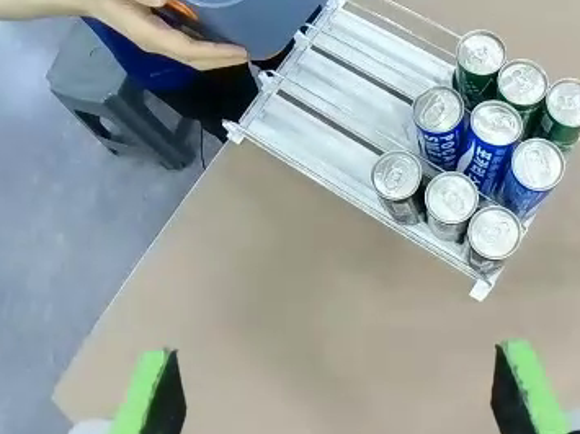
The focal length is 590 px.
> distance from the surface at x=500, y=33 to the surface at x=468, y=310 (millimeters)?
357 mm.
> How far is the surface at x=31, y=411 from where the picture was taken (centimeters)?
169.0 cm.
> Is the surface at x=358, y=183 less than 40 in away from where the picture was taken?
Yes.
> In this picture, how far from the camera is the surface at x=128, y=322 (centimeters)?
74.2 cm.
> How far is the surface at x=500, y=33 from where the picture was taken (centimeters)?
70.0 cm.
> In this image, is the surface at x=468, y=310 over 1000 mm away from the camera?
No.
